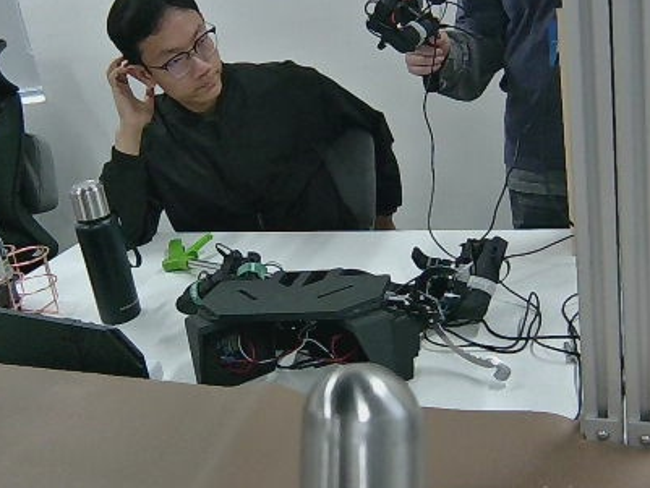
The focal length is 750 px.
**which of the point at (605, 78) and the point at (107, 235) does the camera see from farther away**
the point at (107, 235)

**What's the length of the vector from the point at (127, 159) to the point at (605, 78) (centimeters)?**
around 123.3 cm

**What is the depth separation between the point at (585, 143) and the point at (104, 477), the farther of the two (centimeters)?**
around 15.0 cm

**Let me know the depth of the point at (119, 60). (in centimeters)**
around 151.5 cm

**In terms of distance to the camera, which is greater: the point at (127, 159) or the point at (423, 342)?**
the point at (127, 159)

